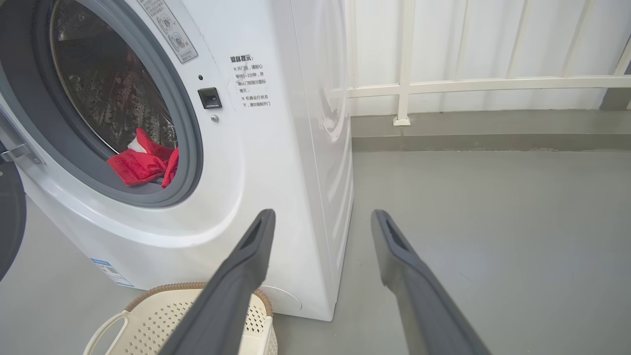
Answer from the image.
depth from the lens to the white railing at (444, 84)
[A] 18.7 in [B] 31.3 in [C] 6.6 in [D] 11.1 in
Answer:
[B]
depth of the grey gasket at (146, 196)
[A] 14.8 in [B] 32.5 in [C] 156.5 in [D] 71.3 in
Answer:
[A]
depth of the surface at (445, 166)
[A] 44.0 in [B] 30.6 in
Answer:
[B]
